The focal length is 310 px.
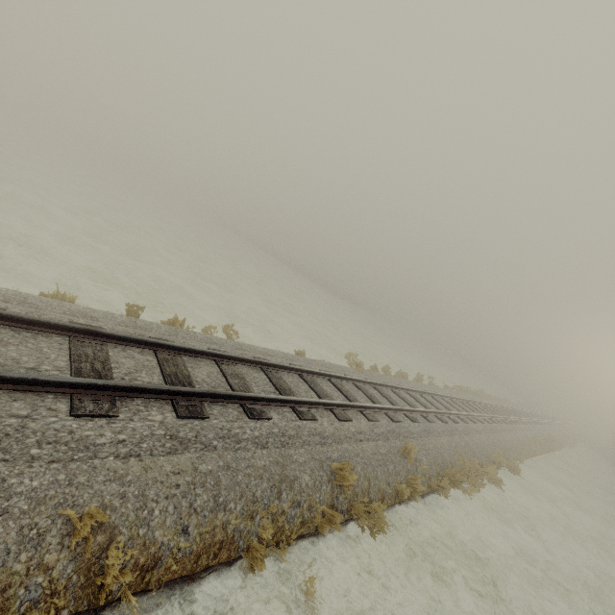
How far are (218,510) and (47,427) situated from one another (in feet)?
7.70

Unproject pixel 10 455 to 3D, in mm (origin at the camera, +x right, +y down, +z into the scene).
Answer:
(-3147, 1561, 3254)

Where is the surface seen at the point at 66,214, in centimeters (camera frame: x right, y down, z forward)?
(-1281, -493, 1636)

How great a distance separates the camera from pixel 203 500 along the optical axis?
13.3ft

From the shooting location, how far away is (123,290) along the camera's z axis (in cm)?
1147

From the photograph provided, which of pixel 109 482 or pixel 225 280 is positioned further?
pixel 225 280

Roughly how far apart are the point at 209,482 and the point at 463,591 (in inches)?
242

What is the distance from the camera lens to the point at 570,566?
9.47 meters

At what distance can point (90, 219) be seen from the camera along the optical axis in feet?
58.6

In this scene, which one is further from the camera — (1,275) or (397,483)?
(1,275)

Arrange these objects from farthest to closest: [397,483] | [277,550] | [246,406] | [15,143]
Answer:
1. [15,143]
2. [397,483]
3. [246,406]
4. [277,550]

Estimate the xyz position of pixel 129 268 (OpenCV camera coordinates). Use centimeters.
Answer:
(-808, -176, 1395)

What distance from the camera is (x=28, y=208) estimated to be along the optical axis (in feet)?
46.9

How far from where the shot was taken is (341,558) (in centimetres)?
558

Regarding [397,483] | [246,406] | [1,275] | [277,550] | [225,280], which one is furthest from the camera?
[225,280]

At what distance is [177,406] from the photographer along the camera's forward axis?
505 cm

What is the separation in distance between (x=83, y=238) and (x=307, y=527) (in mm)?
15563

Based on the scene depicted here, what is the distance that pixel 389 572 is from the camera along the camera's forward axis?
19.4ft

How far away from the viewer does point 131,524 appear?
3396 millimetres

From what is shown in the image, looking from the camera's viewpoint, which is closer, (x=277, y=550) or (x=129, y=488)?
(x=129, y=488)

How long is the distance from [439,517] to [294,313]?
51.4 feet

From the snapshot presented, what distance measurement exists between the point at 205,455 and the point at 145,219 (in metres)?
27.1
